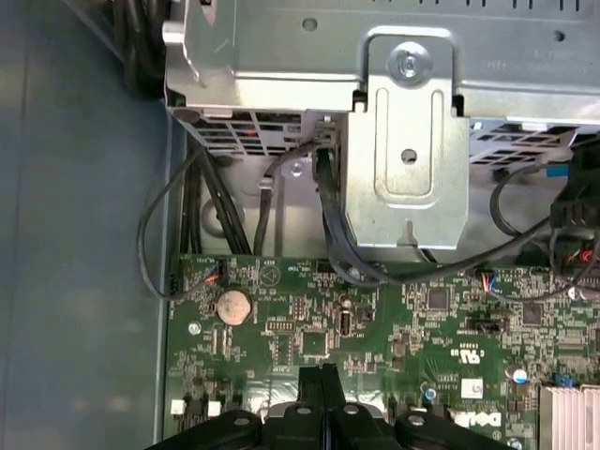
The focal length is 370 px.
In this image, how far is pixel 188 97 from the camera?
0.148 m

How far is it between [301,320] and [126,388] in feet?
0.325

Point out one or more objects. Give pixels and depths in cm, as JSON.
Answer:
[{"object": "metal bracket", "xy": [408, 141], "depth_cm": 14.5}]

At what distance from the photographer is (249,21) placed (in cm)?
14.6

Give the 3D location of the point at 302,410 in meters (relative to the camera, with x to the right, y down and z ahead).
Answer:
(0.001, 0.052, 0.106)

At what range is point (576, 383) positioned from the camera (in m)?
0.222

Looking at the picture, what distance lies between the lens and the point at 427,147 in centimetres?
14.5

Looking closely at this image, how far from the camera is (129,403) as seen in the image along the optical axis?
18.1 cm

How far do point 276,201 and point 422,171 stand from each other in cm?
11.5

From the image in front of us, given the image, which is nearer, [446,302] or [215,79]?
[215,79]

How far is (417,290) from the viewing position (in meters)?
0.225

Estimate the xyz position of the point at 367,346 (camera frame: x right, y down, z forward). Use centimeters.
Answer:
(4.2, 7.1, 22.4)

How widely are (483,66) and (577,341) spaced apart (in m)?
0.182

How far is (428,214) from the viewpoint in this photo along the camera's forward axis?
0.473 feet

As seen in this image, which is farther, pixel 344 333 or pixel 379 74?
pixel 344 333

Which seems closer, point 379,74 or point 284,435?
point 284,435

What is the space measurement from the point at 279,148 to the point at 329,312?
3.99 inches

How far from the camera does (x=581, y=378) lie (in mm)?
223
